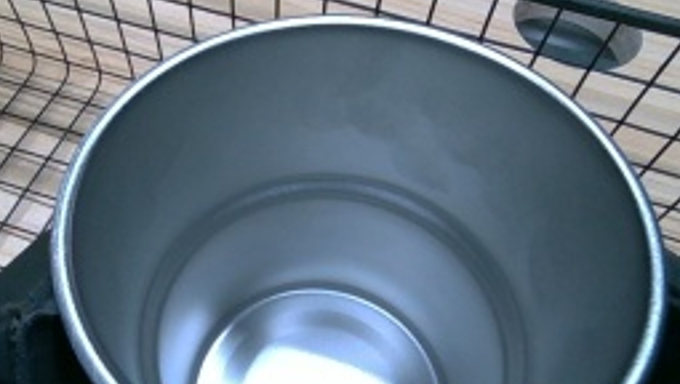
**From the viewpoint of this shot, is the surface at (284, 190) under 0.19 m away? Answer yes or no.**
yes

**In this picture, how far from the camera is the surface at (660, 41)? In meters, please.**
0.244 m

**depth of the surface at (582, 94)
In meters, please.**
0.225 m

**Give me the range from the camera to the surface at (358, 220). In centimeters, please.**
11.5 cm

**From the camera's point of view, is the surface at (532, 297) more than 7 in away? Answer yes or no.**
no

